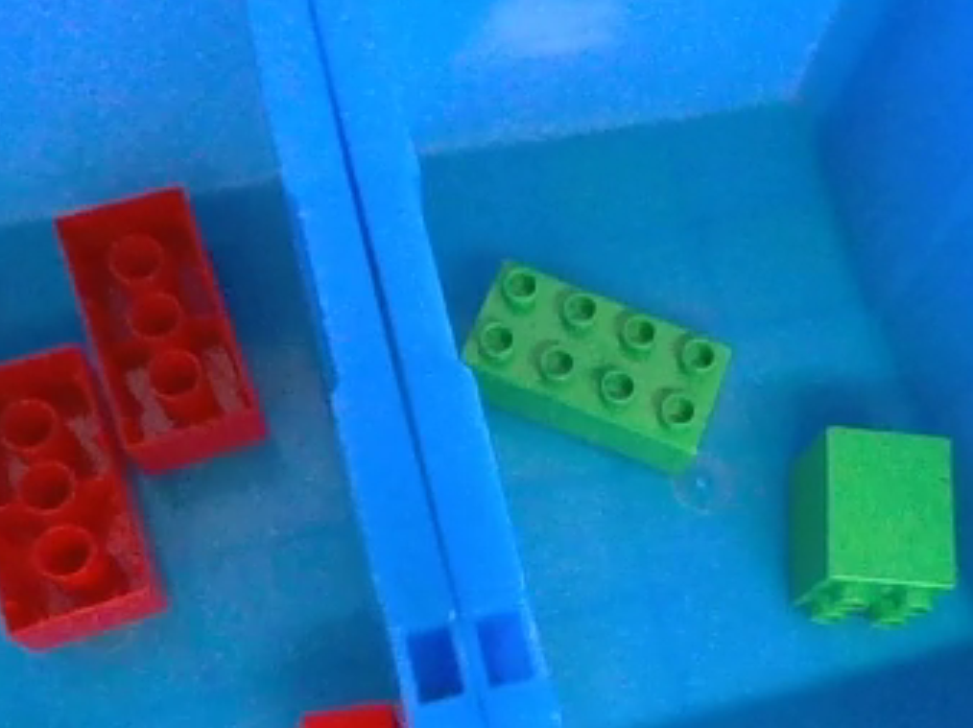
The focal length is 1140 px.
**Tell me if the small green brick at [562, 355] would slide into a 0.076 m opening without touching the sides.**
Yes.

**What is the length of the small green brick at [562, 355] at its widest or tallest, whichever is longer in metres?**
0.062

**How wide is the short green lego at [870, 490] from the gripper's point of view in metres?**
0.040

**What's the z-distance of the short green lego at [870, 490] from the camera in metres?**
0.272

